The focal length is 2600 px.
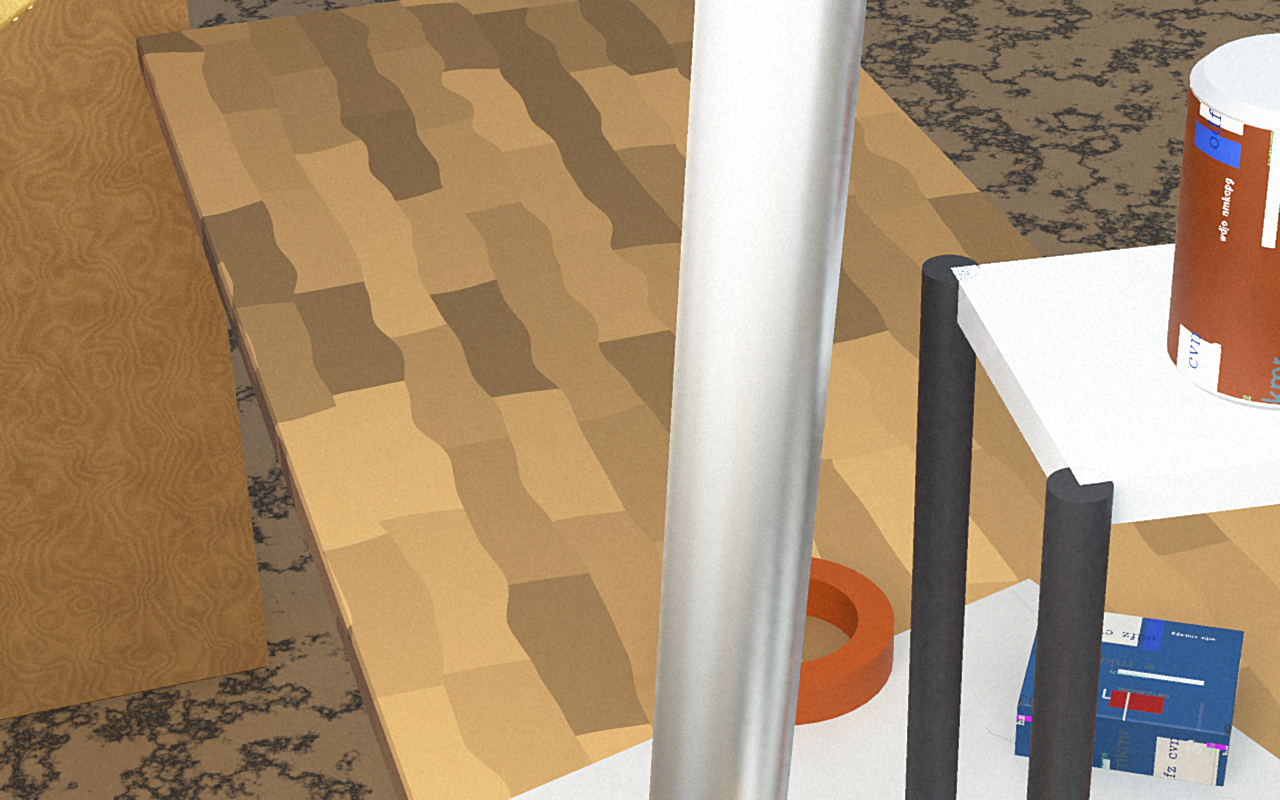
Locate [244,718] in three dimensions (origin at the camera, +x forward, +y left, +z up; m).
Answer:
(2.378, 0.362, -0.291)

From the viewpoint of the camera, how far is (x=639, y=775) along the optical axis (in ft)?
4.029

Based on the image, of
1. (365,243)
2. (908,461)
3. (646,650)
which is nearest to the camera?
(646,650)

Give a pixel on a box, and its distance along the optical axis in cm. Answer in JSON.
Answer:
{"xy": [1158, 699], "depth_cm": 121.6}

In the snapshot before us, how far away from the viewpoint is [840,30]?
2.319 feet

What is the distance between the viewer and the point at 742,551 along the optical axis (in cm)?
80.1

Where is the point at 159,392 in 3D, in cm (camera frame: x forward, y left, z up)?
(226.4, 41.8, 0.7)

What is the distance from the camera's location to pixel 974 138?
3391mm

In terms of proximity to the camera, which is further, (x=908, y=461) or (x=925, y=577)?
(x=908, y=461)

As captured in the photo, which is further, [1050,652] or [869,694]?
[869,694]

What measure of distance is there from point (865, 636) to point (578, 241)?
500mm

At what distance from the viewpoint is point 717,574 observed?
2.650ft

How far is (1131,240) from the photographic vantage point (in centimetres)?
313.4

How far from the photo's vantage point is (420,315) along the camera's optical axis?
5.316 feet

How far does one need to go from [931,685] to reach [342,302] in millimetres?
675

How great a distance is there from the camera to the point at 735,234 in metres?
0.739

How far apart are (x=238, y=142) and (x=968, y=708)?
803mm

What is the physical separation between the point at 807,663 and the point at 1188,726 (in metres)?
0.184
